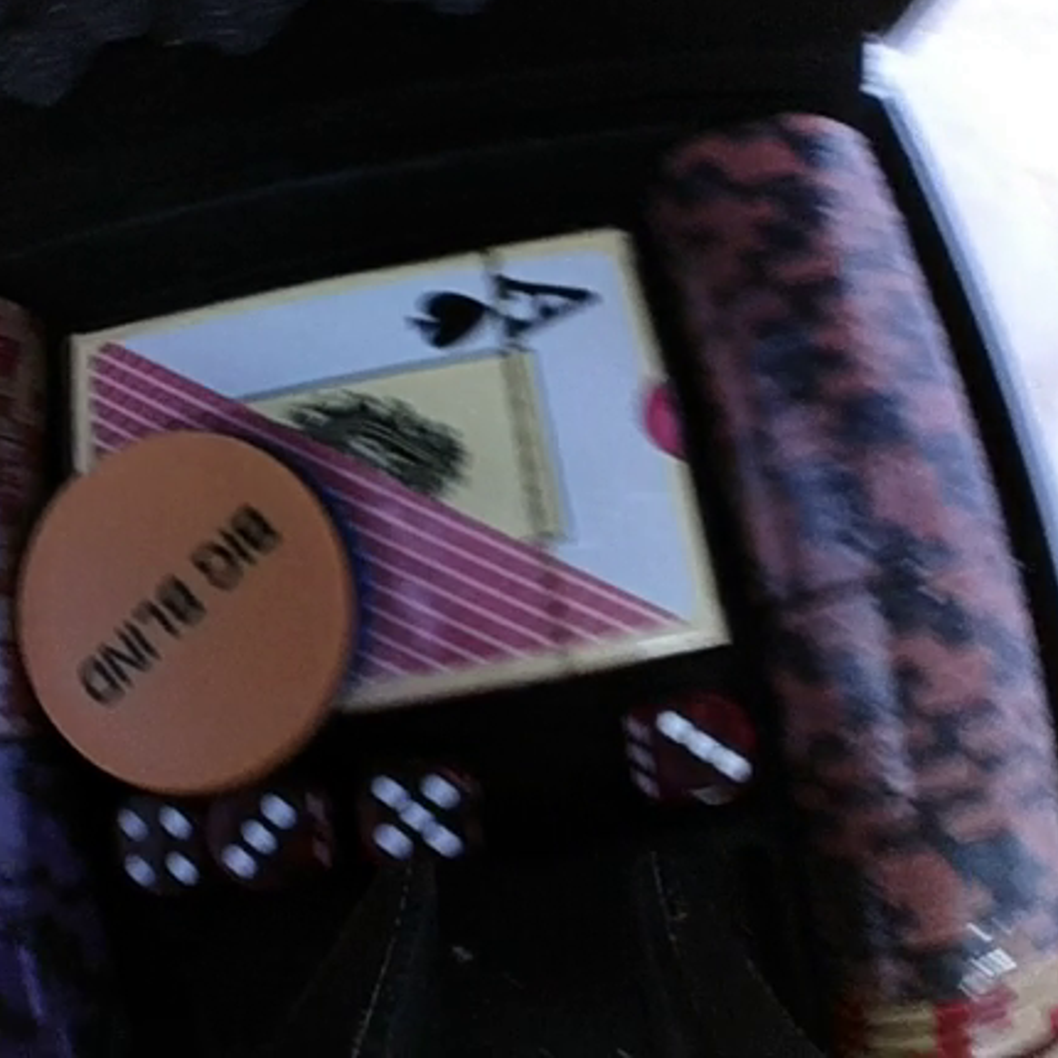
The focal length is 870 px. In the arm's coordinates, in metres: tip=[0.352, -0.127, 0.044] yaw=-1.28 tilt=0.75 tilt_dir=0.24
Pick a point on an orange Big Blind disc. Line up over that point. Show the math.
Orange Big Blind disc: pixel (188, 584)
Where the gripper would land: (522, 863)
Gap right in the image ≈ -0.045 m
Gap up in the image ≈ 0.038 m
Image right, in the arm's axes = (cos(yaw), sin(yaw)) = (cos(-1.28), sin(-1.28)) = (0.287, -0.958)
Image up, in the arm's axes = (-sin(yaw), cos(yaw)) = (0.958, 0.287)
Move = gap right × image right + gap up × image up = -0.045 × (0.287, -0.958) + 0.038 × (0.958, 0.287) = (0.023, 0.054) m
New position = tip + move = (0.352, -0.127) + (0.023, 0.054) = (0.375, -0.073) m
Distance to move = √(0.023² + 0.054²) = 0.059 m
Lined up before the move (within 0.02 m)? 0.059 ≥ 0.02, so no
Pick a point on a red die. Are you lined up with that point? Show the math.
Red die: pixel (692, 744)
Where the gripper would land: (522, 863)
Gap right in the image ≈ 0.024 m
Gap up in the image ≈ 0.018 m
Image right, in the arm's axes = (cos(yaw), sin(yaw)) = (cos(-1.28), sin(-1.28)) = (0.287, -0.958)
Image up, in the arm's axes = (-sin(yaw), cos(yaw)) = (0.958, 0.287)
Move = gap right × image right + gap up × image up = 0.024 × (0.287, -0.958) + 0.018 × (0.958, 0.287) = (0.024, -0.018) m
New position = tip + move = (0.352, -0.127) + (0.024, -0.018) = (0.376, -0.145) m
Distance to move = √(0.024² + (-0.018)²) = 0.030 m
Lined up (within 0.02 m)? 0.030 ≥ 0.02, so no
